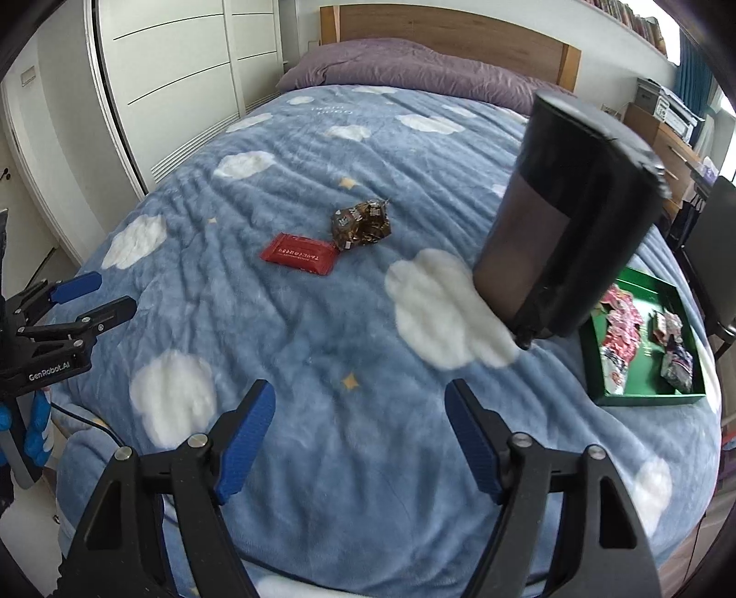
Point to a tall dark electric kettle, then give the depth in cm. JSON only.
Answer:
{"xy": [565, 215], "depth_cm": 16.3}

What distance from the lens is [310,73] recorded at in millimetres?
904

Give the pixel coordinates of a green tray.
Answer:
(644, 397)

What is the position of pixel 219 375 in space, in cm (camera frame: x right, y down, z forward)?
(-14.4, 6.8, 26.0)

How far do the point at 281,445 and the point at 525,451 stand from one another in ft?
0.680

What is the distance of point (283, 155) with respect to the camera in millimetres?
501

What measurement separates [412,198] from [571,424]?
0.354m

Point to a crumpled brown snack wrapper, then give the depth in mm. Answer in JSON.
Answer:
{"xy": [360, 224], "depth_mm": 319}

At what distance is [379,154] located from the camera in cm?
48.1

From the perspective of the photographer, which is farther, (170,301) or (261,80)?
(261,80)

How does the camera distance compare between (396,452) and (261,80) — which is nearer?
(396,452)

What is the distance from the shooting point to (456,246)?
341 mm

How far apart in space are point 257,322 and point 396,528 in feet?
0.791

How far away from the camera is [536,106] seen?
5.62 inches

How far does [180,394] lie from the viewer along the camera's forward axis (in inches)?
9.59

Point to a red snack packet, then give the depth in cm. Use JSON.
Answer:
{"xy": [299, 253], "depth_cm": 32.2}

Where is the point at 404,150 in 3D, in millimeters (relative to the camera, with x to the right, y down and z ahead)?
(88, -312, 493)

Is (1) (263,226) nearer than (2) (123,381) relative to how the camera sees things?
No

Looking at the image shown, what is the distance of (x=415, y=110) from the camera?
67.6 cm

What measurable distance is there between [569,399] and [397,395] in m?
0.181

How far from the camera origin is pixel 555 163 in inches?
5.82
